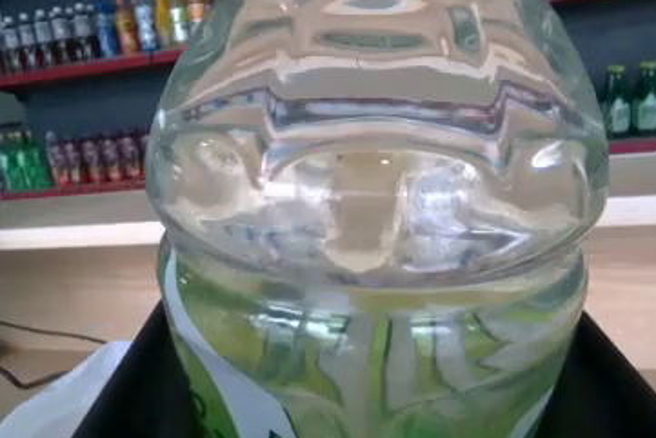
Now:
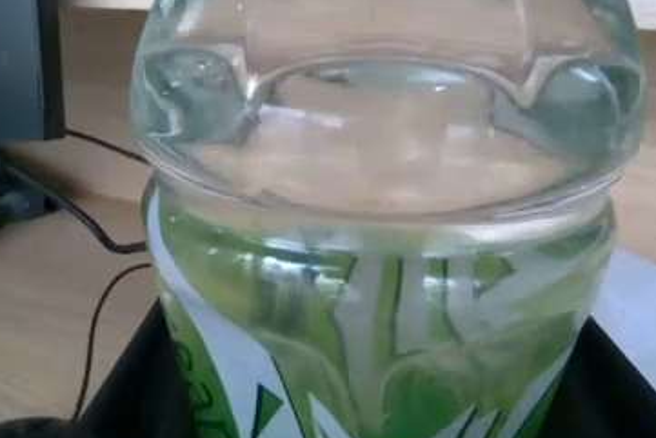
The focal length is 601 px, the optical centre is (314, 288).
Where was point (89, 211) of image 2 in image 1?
[7, 365]
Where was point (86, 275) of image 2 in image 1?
[8, 407]
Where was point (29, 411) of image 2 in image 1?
out of view
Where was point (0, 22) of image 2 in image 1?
out of view
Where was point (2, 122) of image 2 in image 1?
out of view
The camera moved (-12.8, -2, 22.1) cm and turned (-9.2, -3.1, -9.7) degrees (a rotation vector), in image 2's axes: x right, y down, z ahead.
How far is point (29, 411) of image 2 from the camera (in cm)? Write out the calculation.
In image 1: out of view, so can't triangulate
Depth by eye: about 28.1 cm
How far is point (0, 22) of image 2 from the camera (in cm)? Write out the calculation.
In image 1: out of view, so can't triangulate
Depth by eye: about 28.8 cm
